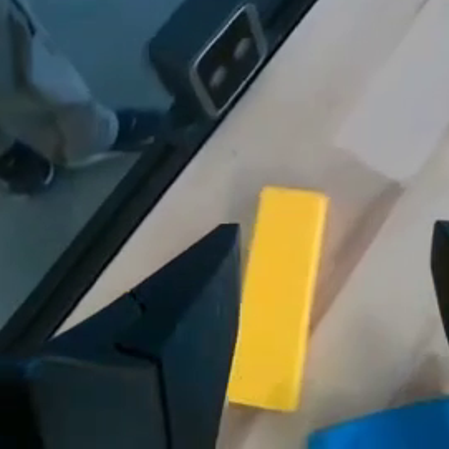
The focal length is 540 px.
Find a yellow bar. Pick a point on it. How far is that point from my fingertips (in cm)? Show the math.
Where the fingertips would meet: at (342, 245), depth: about 10.9 cm
Yellow bar: at (275, 295), depth: about 22.4 cm
Ahead = object depth - fingertip depth = 22.4 - 10.9 = 11.5 cm
Right of the fingertips: about -1.7 cm
Down from the fingertips: about 4.1 cm
Distance = sqrt(ahead^2 + right^2 + down^2) = sqrt(11.5^2 + (-1.7)^2 + 4.1^2) = 12.3 cm
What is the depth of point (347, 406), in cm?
21.8
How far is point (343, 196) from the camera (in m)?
0.251
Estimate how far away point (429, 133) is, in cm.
26.0
